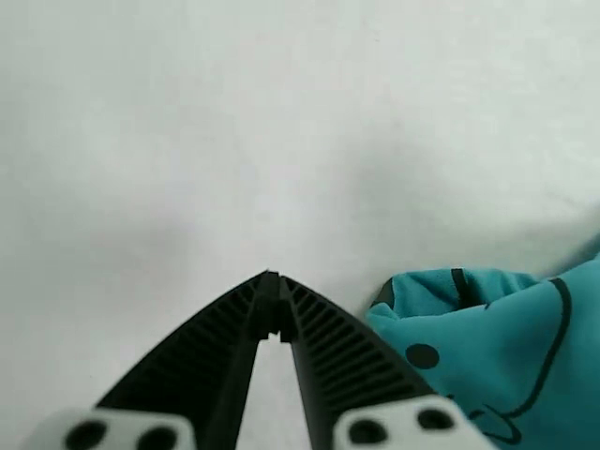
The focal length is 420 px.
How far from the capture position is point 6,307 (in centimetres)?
19.2

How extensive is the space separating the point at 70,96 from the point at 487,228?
193mm

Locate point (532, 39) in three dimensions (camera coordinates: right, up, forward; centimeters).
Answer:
(10.0, 8.0, 18.3)

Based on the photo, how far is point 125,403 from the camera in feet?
0.261

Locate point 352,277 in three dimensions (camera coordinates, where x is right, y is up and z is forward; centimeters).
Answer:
(2.3, -2.4, 18.9)

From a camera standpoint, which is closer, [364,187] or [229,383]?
[229,383]

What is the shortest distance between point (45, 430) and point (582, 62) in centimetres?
22.5

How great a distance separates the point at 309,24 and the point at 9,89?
136mm

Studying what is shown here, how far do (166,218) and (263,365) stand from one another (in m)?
0.079

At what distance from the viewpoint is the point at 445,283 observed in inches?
7.05

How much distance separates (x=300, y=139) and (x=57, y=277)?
12.5cm

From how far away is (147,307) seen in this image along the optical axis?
191 millimetres

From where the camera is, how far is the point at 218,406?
8.1 centimetres

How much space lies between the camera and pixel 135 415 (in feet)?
0.249

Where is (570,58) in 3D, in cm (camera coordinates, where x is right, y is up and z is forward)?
(11.7, 7.2, 18.3)

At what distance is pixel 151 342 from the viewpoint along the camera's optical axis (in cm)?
19.2

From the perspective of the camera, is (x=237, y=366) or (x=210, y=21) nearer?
(x=237, y=366)

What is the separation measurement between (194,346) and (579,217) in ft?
0.572

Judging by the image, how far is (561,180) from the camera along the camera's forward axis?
0.609ft

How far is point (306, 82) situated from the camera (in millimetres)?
186
